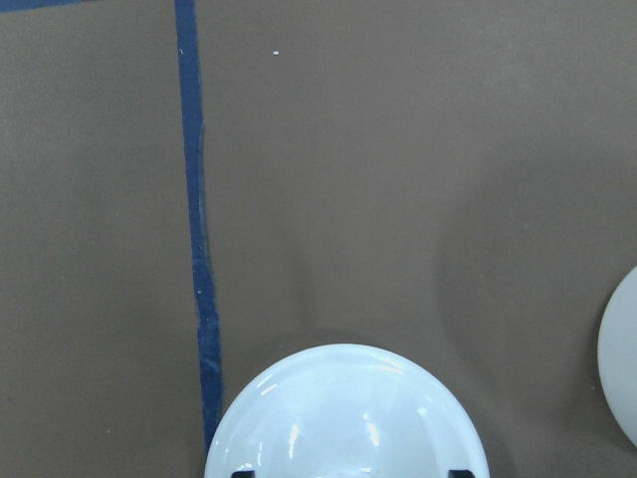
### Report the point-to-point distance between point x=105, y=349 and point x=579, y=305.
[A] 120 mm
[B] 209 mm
B

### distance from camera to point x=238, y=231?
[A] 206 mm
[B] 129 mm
A

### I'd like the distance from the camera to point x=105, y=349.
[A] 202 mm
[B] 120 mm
A

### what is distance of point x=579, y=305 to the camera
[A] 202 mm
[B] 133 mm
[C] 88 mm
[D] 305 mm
A

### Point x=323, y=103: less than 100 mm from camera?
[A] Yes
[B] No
B

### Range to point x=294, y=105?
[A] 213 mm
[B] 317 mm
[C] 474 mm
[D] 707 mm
A

